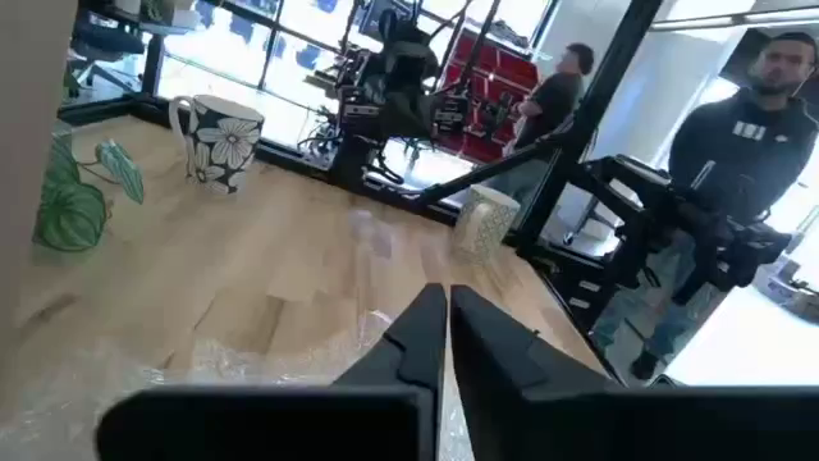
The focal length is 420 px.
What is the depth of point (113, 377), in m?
0.234
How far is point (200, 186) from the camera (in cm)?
45.8
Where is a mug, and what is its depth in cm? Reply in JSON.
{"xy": [220, 141], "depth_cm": 47.3}
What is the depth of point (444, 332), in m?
0.078
